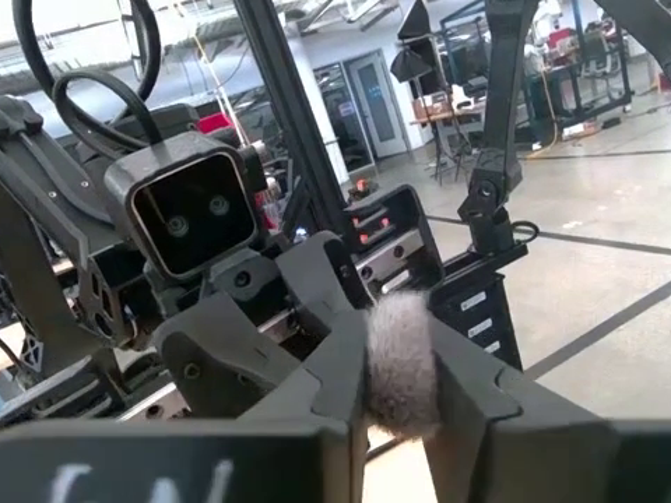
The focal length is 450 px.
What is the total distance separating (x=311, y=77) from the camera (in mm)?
4760

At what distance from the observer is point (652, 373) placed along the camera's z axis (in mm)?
1456

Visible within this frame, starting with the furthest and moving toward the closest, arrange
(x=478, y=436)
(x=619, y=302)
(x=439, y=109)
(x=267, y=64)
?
(x=439, y=109)
(x=619, y=302)
(x=267, y=64)
(x=478, y=436)

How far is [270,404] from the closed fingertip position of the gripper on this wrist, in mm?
50

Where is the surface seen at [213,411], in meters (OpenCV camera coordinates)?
(-0.041, 0.054, 0.153)

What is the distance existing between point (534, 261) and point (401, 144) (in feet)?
8.792

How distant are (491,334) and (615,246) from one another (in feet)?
6.913

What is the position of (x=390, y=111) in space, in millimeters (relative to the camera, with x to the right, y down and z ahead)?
(592, -1496, 4823)

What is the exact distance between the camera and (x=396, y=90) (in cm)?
477.4

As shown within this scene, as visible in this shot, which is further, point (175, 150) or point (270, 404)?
point (175, 150)

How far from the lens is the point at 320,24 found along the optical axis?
15.278ft

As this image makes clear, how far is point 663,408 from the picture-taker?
51.91 inches

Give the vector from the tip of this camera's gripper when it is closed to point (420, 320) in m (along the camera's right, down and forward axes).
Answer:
(0.004, -0.006, -0.015)

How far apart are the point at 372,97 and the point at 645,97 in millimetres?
2805

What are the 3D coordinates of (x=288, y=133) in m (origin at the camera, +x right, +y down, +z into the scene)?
(-0.056, -0.143, 0.554)

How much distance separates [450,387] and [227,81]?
4.649 metres

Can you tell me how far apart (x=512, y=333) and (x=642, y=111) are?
5332mm

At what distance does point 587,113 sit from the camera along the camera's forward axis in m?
4.600

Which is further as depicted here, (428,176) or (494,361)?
(428,176)

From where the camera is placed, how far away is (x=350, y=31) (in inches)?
183.28

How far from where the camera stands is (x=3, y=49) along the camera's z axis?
3935 millimetres

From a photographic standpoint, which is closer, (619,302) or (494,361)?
(494,361)

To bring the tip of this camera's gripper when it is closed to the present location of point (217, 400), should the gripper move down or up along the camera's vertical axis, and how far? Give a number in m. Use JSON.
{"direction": "down", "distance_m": 0.029}

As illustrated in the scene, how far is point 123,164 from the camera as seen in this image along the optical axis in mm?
183

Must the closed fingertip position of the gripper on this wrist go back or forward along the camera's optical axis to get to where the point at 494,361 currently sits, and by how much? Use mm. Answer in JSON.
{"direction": "back", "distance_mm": 32}

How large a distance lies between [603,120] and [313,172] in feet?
16.634

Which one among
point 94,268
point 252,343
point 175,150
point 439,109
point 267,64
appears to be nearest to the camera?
point 252,343
